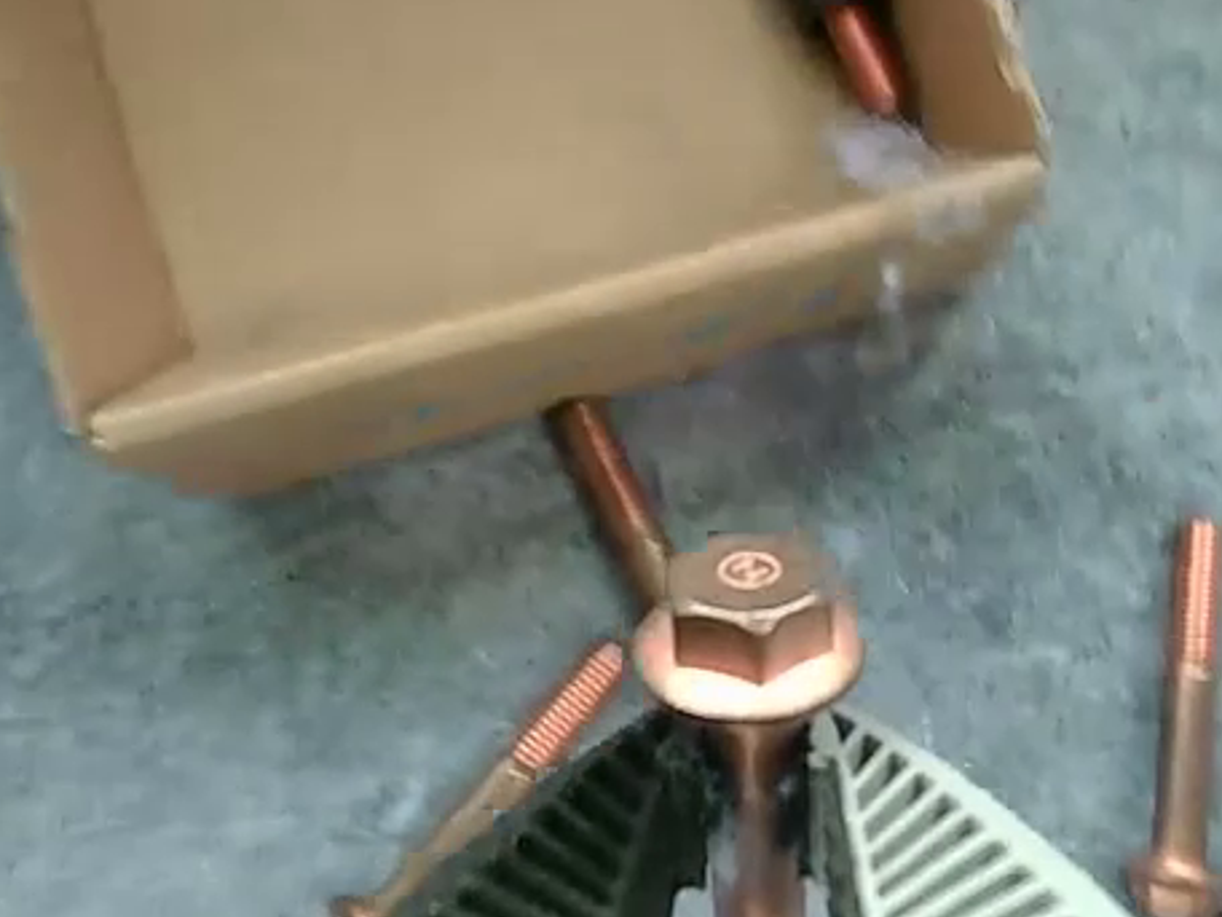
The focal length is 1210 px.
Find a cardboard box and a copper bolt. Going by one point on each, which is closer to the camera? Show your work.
Cardboard box: at (556, 352), depth ≈ 19.4 cm
Copper bolt: at (746, 628), depth ≈ 11.1 cm
Depths: 11.1 < 19.4
Closer to the camera: copper bolt
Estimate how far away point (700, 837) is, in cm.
12.4
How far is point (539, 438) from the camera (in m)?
0.234
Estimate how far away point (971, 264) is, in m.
0.225
